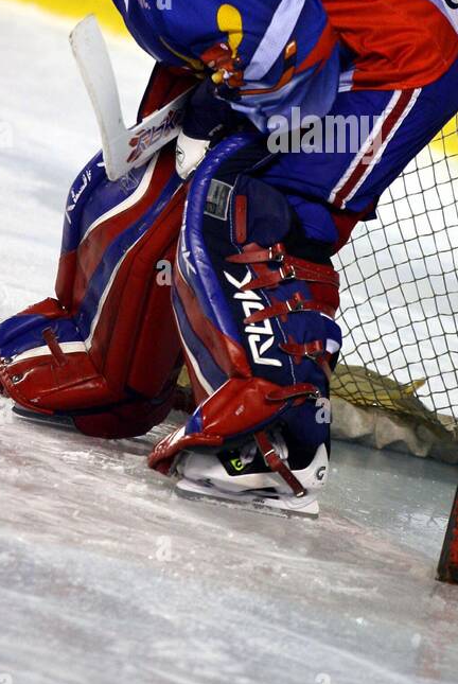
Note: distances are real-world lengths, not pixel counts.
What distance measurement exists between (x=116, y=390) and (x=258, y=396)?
0.51 meters

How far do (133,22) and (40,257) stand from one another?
2477 millimetres

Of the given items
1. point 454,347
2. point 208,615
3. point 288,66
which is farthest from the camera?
point 454,347

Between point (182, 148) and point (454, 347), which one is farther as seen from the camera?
point (454, 347)

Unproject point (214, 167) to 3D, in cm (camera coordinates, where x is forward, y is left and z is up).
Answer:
(550, 2, 27)

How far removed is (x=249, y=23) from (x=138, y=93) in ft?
22.4

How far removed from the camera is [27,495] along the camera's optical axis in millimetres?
4985

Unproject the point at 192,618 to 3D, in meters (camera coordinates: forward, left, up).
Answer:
(4.38, 0.05, -0.34)

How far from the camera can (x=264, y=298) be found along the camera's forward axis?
17.7 ft

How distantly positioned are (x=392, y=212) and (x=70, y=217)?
5.21 meters

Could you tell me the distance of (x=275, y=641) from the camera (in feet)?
14.4

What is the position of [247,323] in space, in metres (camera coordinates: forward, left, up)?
(5.36, -0.03, 0.03)

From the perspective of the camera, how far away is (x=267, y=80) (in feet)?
17.3

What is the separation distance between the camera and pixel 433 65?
221 inches

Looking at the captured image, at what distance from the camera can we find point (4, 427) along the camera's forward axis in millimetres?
5586

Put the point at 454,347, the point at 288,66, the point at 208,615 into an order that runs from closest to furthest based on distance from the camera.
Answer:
the point at 208,615
the point at 288,66
the point at 454,347

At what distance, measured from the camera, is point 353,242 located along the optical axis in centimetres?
981

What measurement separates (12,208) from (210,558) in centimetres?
384

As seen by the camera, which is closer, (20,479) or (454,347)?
(20,479)

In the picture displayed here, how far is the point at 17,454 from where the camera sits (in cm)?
535

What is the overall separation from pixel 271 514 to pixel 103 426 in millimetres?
487

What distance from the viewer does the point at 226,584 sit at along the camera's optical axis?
4.69 m
